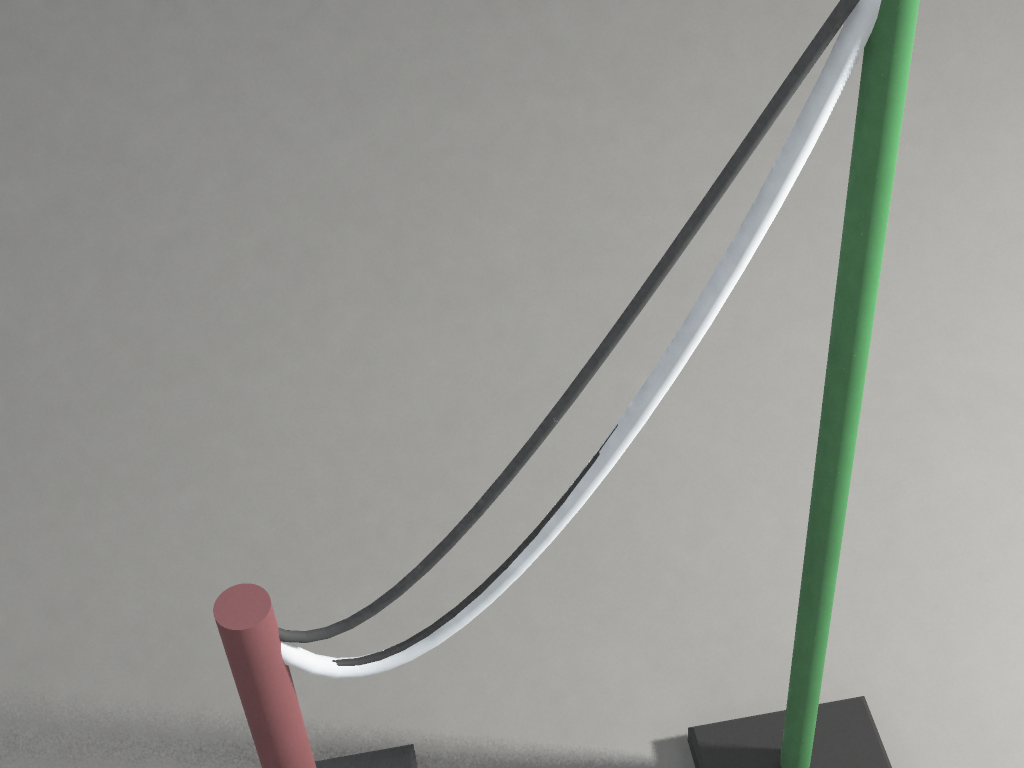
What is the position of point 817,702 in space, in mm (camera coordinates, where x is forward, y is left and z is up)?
(653, -125, -131)

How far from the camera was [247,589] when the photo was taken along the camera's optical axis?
55.9 centimetres

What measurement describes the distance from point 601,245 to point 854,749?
0.376 m

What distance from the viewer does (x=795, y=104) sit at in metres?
1.055

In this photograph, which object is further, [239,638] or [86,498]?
[86,498]

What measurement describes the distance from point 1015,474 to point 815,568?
0.276 meters

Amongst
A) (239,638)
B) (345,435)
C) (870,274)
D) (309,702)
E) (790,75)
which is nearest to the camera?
(790,75)

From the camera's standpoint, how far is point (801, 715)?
2.151 ft

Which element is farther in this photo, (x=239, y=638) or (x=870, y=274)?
(x=239, y=638)

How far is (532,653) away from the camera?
29.89 inches

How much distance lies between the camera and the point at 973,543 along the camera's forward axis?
2.593ft

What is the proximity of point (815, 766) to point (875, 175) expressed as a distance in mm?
327

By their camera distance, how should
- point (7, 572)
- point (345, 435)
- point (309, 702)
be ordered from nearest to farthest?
1. point (309, 702)
2. point (7, 572)
3. point (345, 435)

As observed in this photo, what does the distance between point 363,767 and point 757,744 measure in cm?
17.4

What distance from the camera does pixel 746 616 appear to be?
767 millimetres

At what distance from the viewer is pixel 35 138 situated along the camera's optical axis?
1.077m

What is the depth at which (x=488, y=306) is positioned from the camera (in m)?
0.933

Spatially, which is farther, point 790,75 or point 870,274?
point 870,274

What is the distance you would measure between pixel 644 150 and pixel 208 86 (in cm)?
31.2

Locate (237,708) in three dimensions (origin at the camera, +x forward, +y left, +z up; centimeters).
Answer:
(74.7, 12.9, -15.2)

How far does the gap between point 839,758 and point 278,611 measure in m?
0.278

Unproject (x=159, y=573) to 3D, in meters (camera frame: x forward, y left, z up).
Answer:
(0.806, 0.179, -0.096)

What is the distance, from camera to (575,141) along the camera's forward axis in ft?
3.412
